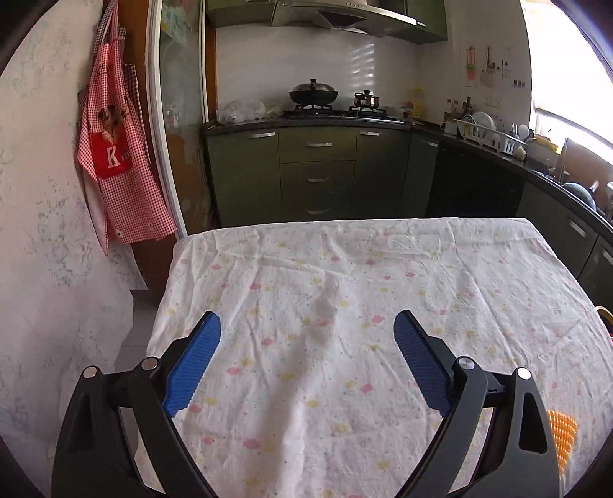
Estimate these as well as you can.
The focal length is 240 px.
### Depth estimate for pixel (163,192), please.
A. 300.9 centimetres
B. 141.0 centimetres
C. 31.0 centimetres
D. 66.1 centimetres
D

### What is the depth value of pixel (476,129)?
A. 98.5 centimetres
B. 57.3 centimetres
A

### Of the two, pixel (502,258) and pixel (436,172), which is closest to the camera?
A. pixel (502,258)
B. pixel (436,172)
A

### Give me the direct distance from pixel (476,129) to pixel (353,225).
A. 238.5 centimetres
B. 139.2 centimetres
B

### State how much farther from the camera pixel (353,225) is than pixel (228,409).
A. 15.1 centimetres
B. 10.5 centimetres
A

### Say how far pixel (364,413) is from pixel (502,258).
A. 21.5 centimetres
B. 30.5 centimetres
B

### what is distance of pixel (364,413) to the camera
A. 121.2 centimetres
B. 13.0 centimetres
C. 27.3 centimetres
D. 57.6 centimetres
B

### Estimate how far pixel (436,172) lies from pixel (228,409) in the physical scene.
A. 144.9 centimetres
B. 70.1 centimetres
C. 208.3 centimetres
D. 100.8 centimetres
A

